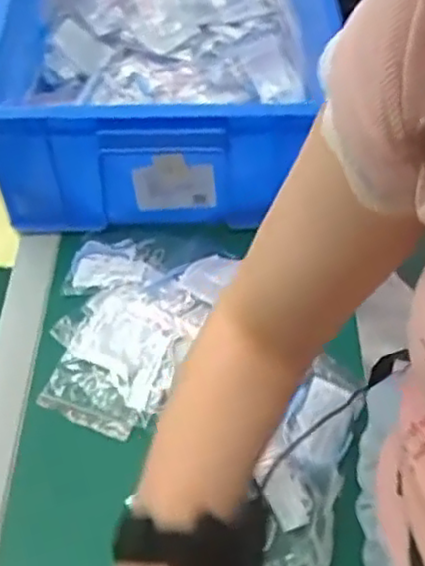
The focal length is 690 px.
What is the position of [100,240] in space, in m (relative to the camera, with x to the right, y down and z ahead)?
(-0.113, -0.043, 0.692)

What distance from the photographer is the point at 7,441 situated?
0.64m

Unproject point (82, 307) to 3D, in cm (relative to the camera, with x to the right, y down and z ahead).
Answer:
(-12.3, 2.3, 64.8)

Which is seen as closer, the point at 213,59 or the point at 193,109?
the point at 193,109

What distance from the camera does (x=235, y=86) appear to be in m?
0.79

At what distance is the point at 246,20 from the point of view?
84.3cm

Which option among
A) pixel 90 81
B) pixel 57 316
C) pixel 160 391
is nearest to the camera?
pixel 160 391

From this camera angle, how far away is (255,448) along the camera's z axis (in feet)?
1.24

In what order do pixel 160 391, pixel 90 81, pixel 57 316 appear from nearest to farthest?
pixel 160 391 → pixel 57 316 → pixel 90 81

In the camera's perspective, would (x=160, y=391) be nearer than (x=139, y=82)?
Yes

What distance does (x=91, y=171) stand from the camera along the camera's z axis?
0.64 meters

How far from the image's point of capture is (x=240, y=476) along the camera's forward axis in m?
0.37

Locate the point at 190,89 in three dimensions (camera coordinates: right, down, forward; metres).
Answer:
(-0.027, -0.231, 0.813)

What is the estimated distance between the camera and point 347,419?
576 millimetres

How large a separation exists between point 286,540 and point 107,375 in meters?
0.20

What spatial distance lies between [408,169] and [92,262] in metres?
0.45

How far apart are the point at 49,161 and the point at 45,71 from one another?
22.7 centimetres

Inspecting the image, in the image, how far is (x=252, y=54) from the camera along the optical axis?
786 millimetres

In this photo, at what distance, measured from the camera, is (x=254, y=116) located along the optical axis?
1.947ft

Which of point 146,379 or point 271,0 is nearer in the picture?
point 146,379

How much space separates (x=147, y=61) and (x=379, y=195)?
61.3cm

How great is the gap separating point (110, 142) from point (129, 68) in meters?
0.26

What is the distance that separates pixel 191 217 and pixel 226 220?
3.8 centimetres
